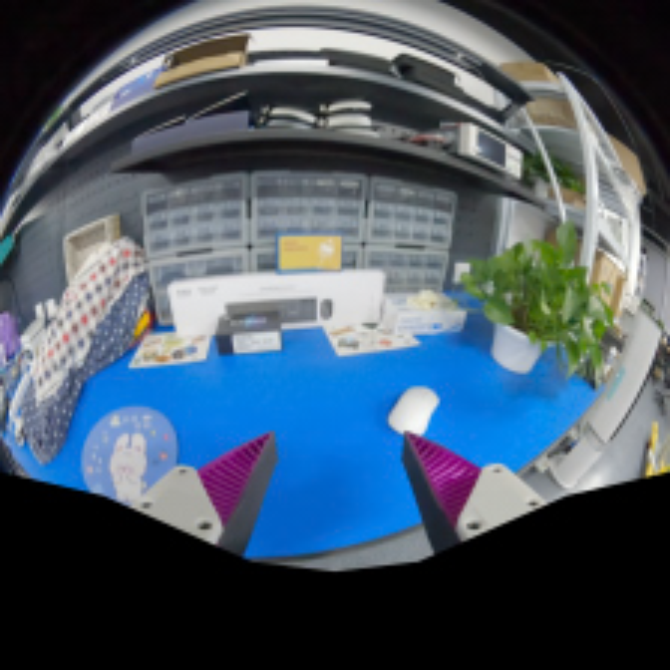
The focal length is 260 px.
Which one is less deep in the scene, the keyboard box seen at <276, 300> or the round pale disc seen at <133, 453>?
In this photo, of the keyboard box seen at <276, 300> and the round pale disc seen at <133, 453>, the one closer to the camera is the round pale disc.

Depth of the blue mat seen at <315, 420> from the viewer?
The estimated depth of the blue mat seen at <315, 420> from the camera is 15.5 inches.

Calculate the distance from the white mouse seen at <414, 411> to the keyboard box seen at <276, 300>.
As the crow flies, the white mouse seen at <414, 411> to the keyboard box seen at <276, 300> is 15.5 inches.

